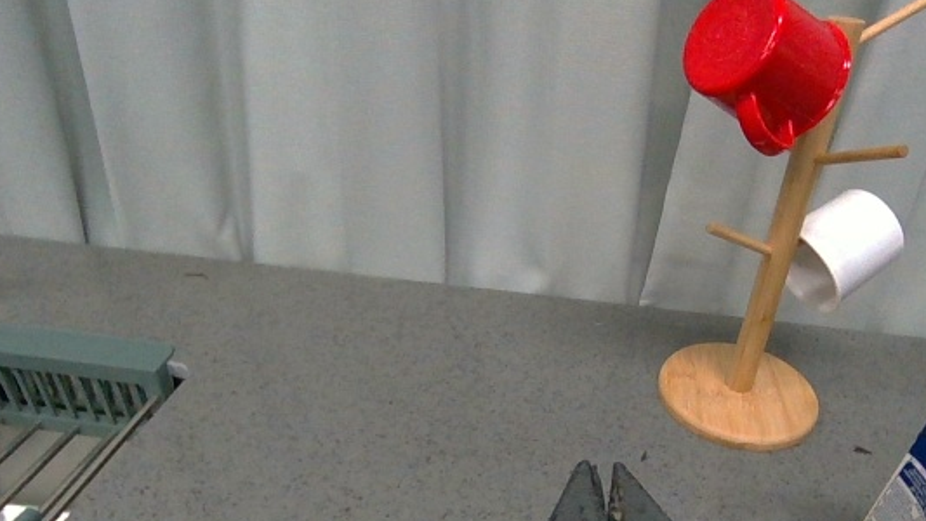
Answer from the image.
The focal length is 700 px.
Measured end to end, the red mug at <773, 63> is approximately 9.2 centimeters.
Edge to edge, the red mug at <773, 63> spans 6.5 centimeters.
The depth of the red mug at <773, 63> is 36.6 centimeters.
